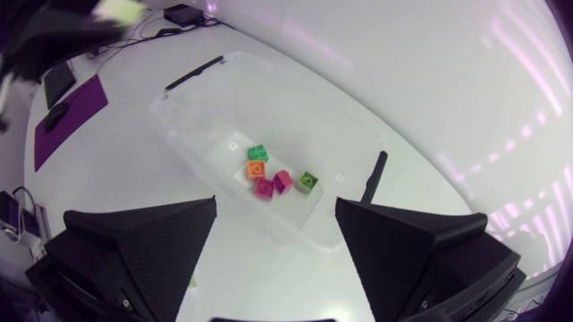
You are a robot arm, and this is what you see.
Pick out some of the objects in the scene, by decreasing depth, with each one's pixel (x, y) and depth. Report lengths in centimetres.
1. black box: [183, 15], 68.1 cm
2. green toy block: [258, 152], 38.8 cm
3. green toy block: [307, 181], 37.2 cm
4. red toy block: [255, 169], 36.8 cm
5. clear plastic bin: [243, 100], 36.8 cm
6. red toy block: [264, 188], 35.1 cm
7. red toy block: [282, 180], 35.1 cm

